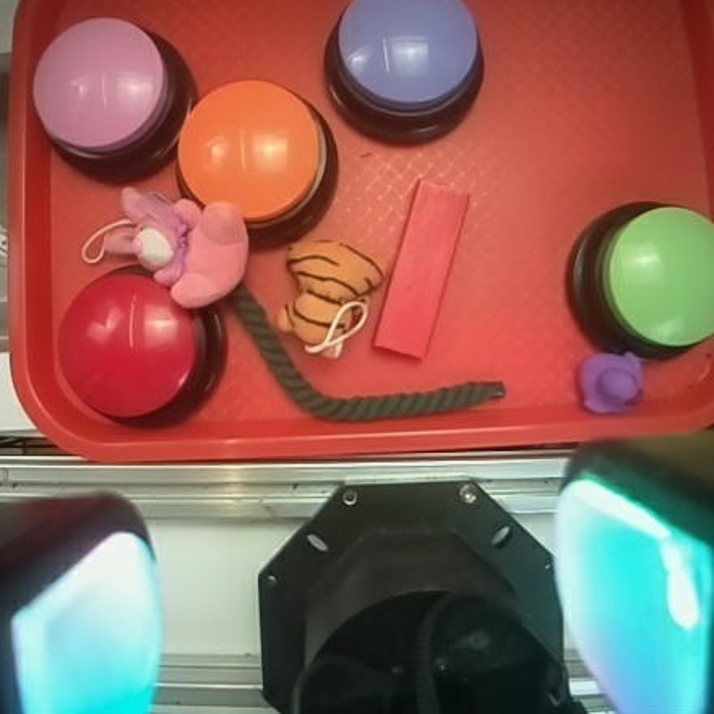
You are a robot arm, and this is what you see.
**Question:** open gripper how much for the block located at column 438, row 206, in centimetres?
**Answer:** Looks like 2.7 centimetres.

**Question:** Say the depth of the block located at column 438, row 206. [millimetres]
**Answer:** 279 millimetres, roughly.

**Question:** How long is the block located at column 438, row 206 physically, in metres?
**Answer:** 0.089 metres or so.

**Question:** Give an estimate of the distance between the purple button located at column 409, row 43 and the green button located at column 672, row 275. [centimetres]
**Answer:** Best guess: 17.3 centimetres.

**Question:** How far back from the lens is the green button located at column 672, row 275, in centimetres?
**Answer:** Estimated at 25.8 centimetres.

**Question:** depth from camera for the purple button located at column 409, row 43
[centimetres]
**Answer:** 26.0 centimetres from the camera.

